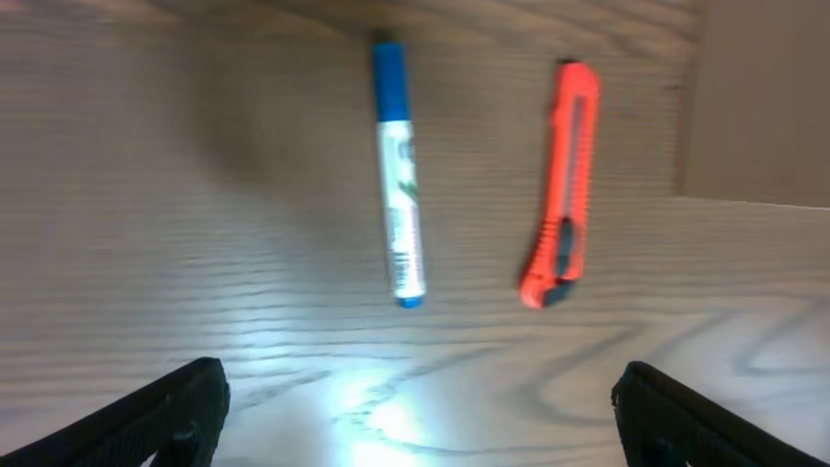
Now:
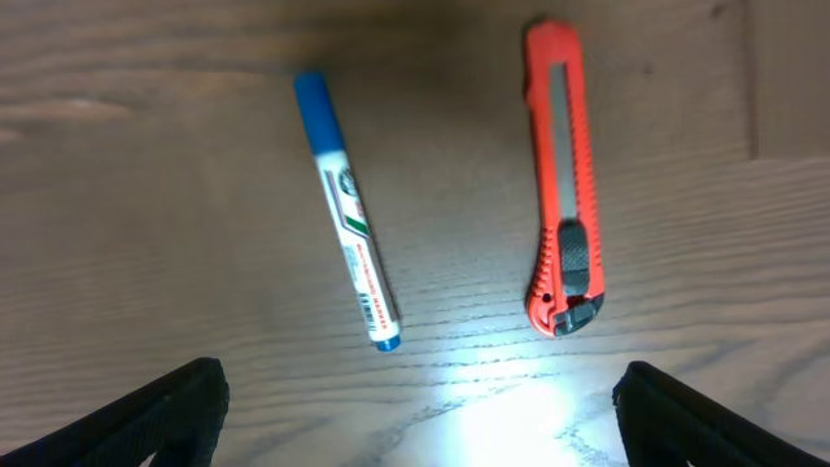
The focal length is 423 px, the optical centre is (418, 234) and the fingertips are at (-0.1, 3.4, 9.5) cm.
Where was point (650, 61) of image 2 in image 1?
[628, 110]
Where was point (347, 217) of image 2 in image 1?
[399, 181]
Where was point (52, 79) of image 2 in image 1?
out of view
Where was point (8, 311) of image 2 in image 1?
out of view
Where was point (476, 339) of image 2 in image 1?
[474, 305]
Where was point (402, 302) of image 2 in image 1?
[427, 265]
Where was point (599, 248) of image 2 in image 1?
[584, 242]
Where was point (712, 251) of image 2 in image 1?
[644, 256]
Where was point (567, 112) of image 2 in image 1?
[574, 134]
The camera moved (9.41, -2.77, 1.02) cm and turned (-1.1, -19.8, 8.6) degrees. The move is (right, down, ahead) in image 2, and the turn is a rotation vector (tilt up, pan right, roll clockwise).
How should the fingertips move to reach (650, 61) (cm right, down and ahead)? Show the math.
Match in image 1: (628, 110)
Lens distortion: small
Corrected for the turn = (628, 110) rotated by (1.1, 19.8, -8.6) degrees = (830, 13)
Disparity in x = 830 - 650 = 180 px
Pixels from centre = 830 - 418 = 412 px
Depth = (focal length · move right - pixels from centre · move ahead) / disparity = (423 · 9.41 - 412 · 1.02) / 180 = (3980.43 - 420.24) / 180 = 3560.19 / 180 = 19.8 cm
Right of the camera ≈ 11.0 cm
Down from the camera ≈ -8.2 cm
Offset = (right, down, depth) - fingertips = (11.0, -8.2, 19.8) - (-0.1, 3.4, 9.5) = (11.1, -11.6, 10.3) cm
Between the fingers? no
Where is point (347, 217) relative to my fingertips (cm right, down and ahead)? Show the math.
Match in image 1: (399, 181)
Lens distortion: small
Corrected for the turn = (399, 181) rotated by (1.1, 19.8, -8.6) degrees = (540, 162)
Disparity in x = 540 - 347 = 193 px
Pixels from centre = 540 - 418 = 122 px
Depth = (focal length · move right - pixels from centre · move ahead) / disparity = (423 · 9.41 - 122 · 1.02) / 193 = (3980.43 - 124.44) / 193 = 3855.99 / 193 = 20.0 cm
Right of the camera = (x - centre x) · depth / focal length = (347 - 418) · 20.0 / 423 = -3.4 cm
Down from the camera = (y - centre y) · depth / focal length = (217 - 234) · 20.0 / 423 = -0.8 cm
Offset = (right, down, depth) - fingertips = (-3.4, -0.8, 20.0) - (-0.1, 3.4, 9.5) = (-3.3, -4.2, 10.5) cm
Between the fingers? no
